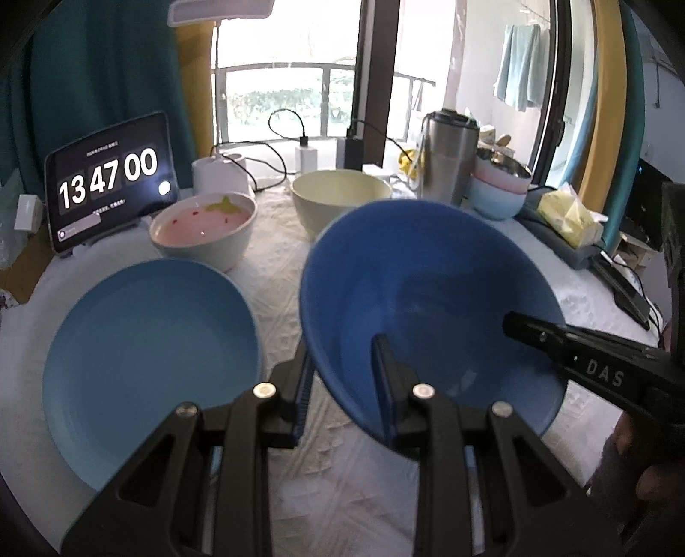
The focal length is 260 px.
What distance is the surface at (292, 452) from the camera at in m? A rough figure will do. 0.13 m
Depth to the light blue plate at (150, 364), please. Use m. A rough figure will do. 0.16 m
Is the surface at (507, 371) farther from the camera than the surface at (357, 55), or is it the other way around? the surface at (357, 55)
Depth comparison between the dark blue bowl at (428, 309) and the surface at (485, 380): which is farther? the dark blue bowl at (428, 309)
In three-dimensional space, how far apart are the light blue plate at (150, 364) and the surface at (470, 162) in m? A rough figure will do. 0.47 m
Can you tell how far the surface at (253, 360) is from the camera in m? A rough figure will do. 0.15 m
